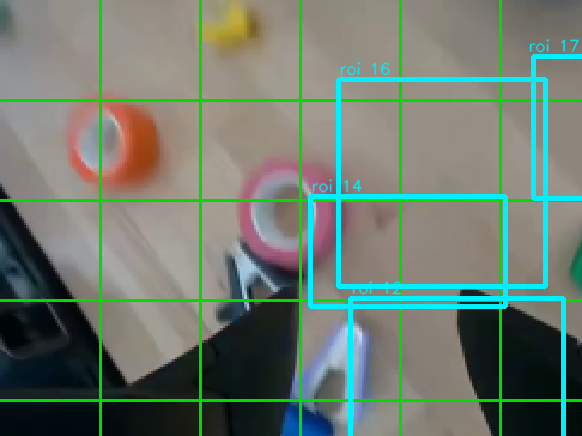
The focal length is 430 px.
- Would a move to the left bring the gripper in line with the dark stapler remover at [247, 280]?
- yes
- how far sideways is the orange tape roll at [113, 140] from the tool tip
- 18.4 cm left
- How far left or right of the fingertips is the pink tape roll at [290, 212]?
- 4.5 cm left
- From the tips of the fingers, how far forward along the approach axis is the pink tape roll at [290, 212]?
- roughly 16.7 cm
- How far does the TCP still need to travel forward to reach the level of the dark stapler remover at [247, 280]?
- roughly 14.6 cm
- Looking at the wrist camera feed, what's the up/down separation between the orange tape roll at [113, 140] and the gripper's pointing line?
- 1.0 cm up
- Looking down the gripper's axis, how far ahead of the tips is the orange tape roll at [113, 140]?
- roughly 22.8 cm
